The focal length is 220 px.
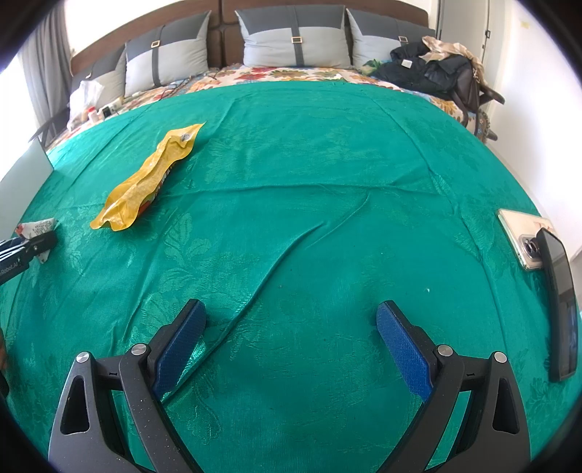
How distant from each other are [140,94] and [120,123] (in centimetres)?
84.5

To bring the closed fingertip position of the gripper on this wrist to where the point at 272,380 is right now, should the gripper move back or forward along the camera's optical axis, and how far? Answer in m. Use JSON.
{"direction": "back", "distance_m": 0.037}

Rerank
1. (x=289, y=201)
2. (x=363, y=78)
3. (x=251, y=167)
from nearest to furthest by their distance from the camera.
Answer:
1. (x=289, y=201)
2. (x=251, y=167)
3. (x=363, y=78)

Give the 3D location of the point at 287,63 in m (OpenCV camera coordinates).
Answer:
(-0.001, -0.884, 0.859)

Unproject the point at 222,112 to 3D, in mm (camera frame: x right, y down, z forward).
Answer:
(-99, -194, 289)

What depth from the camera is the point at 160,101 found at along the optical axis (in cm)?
39.9

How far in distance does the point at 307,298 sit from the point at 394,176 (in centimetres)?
14.0

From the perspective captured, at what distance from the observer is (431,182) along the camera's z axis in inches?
7.05

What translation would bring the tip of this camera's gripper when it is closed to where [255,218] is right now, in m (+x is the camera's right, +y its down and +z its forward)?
(-0.023, -0.052, 0.024)

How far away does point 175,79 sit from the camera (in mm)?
861

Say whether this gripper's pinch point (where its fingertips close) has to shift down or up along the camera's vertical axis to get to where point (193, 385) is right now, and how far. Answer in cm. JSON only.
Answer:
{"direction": "down", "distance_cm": 3.7}

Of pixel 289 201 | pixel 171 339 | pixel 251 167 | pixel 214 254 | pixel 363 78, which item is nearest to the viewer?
pixel 171 339

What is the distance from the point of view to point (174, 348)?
7.3 cm

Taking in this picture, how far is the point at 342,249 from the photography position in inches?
5.37

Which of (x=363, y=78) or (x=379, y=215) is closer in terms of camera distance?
(x=379, y=215)

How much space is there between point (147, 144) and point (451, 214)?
365 millimetres

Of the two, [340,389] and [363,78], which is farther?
[363,78]

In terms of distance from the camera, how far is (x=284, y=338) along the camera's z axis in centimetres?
10.5

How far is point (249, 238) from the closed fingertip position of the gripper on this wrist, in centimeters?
4.8

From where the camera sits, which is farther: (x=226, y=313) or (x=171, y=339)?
(x=226, y=313)

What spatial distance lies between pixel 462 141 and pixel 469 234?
0.230 m

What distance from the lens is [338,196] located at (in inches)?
6.49

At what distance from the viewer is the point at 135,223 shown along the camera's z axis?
6.13 inches

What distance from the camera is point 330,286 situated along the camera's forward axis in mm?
122

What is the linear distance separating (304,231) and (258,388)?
9.8 centimetres

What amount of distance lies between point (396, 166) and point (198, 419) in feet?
0.813

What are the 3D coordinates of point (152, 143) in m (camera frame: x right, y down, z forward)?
(-0.188, -0.135, 0.248)
